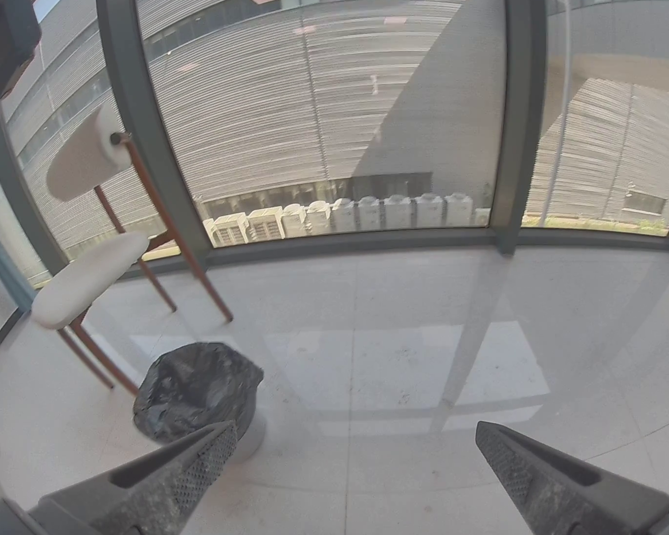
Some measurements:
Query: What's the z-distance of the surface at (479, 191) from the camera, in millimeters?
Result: Approximately 1001 mm
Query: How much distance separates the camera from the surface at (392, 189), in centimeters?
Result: Approximately 106 cm
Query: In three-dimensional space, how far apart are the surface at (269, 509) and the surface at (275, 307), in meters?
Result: Approximately 0.66 m
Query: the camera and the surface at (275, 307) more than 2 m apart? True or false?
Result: False
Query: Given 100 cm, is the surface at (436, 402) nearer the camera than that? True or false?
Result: True
